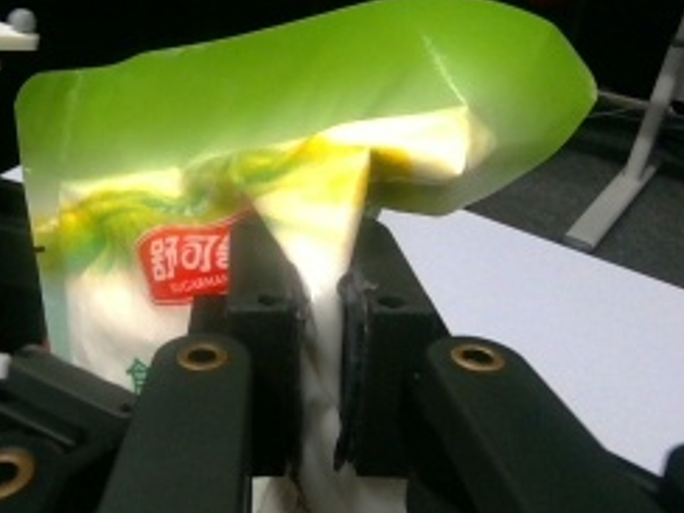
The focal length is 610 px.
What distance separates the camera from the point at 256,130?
128 millimetres

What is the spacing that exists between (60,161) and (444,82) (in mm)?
99

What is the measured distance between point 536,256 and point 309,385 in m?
0.45

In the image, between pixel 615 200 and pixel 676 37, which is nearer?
pixel 676 37

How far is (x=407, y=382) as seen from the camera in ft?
0.27

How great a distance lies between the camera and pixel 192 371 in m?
0.07

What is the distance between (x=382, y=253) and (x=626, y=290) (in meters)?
0.43

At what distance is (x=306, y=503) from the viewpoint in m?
0.09

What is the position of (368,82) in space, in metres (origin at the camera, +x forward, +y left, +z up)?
(0.123, -0.005, 0.035)

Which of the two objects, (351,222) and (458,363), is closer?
(458,363)

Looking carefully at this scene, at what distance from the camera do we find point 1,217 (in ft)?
0.59

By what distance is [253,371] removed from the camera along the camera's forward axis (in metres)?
0.08

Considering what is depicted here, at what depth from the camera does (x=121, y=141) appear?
5.72 inches

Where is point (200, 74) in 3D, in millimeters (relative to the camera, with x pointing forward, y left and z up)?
(147, 35, 46)

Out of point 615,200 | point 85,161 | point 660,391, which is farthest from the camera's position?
point 615,200

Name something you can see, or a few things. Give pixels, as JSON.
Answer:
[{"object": "film", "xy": [320, 320]}]

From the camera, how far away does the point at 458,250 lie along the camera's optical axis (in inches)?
19.99

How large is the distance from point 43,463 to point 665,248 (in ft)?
5.73
